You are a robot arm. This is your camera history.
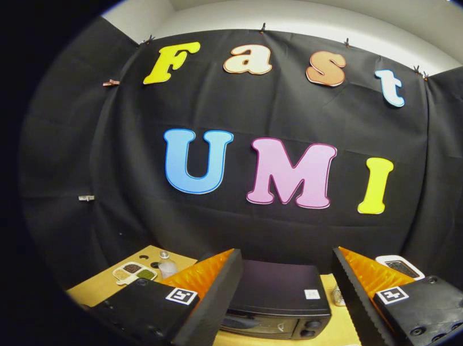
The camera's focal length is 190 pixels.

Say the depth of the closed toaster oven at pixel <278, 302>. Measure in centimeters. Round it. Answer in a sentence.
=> The depth of the closed toaster oven at pixel <278, 302> is 27 cm.
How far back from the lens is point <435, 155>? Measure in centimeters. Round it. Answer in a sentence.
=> Point <435, 155> lies at roughly 53 cm from the camera.
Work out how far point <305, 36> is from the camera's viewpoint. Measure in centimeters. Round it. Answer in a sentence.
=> The camera sees point <305, 36> at a depth of 70 cm.
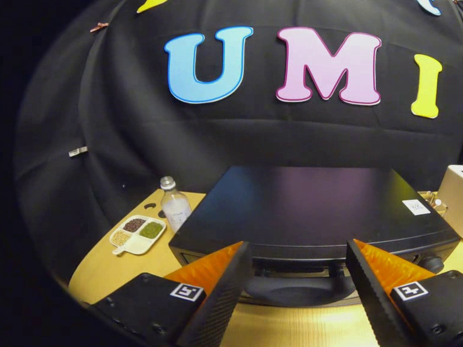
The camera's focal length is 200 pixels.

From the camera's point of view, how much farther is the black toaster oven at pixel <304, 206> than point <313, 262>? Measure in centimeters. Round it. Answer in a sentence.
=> The offset in depth of the black toaster oven at pixel <304, 206> relative to point <313, 262> is 8 cm.
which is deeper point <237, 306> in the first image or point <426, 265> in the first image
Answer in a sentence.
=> Comparing point <426, 265> in the first image and point <237, 306> in the first image, the more distant object is point <426, 265> in the first image.
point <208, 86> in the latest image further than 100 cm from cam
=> no
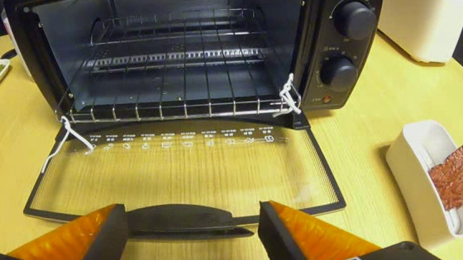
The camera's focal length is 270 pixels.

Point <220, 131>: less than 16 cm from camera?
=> no
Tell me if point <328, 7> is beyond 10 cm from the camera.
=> yes
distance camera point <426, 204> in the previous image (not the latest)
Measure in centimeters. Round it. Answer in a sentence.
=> The estimated depth of point <426, 204> in the previous image (not the latest) from the camera is 16 cm.
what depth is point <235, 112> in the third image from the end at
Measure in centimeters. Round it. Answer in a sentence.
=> Measured from the camera, point <235, 112> in the third image from the end is 77 cm away.
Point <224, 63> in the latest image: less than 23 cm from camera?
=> no
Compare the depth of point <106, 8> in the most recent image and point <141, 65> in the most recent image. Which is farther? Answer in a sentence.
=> Between point <106, 8> in the most recent image and point <141, 65> in the most recent image, the more distant from the lens is point <106, 8> in the most recent image.
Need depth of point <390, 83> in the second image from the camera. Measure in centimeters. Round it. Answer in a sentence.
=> Along the camera's viewing axis, point <390, 83> in the second image is 43 cm out.
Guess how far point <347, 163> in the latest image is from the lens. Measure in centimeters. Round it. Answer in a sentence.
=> The range from the camera to point <347, 163> in the latest image is 26 cm.
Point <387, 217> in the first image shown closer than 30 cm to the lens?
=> no
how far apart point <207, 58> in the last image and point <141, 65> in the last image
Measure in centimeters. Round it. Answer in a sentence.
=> As the crow flies, point <207, 58> in the last image to point <141, 65> in the last image is 9 cm.
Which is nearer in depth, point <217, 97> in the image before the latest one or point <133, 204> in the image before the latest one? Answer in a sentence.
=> When point <217, 97> in the image before the latest one and point <133, 204> in the image before the latest one are compared by distance to the camera, the closer is point <217, 97> in the image before the latest one.
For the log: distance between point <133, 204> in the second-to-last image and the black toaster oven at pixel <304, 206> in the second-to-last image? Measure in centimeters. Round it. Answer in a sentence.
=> Point <133, 204> in the second-to-last image and the black toaster oven at pixel <304, 206> in the second-to-last image are 85 cm apart.
